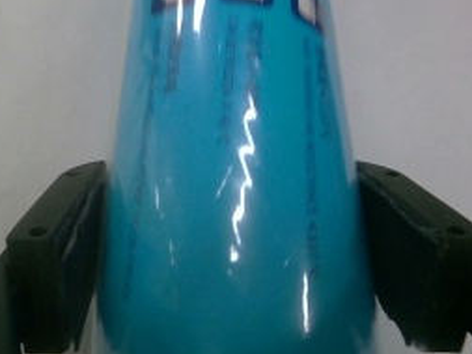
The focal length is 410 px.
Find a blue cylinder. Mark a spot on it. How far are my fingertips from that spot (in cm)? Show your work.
Where the fingertips would meet: pixel (223, 191), depth ≈ 11.4 cm
Blue cylinder: pixel (236, 306), depth ≈ 6.2 cm
Ahead = object depth − fingertip depth = 6.2 − 11.4 = -5.2 cm
Right of the fingertips ≈ -0.2 cm
Down from the fingertips ≈ 1.4 cm
Straight-line distance = √(ahead² + right² + down²) = √((-5.2)² + (-0.2)² + 1.4²) = 5.4 cm
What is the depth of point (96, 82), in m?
0.14
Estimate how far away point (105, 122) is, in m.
0.13
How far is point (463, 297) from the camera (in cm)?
6.6
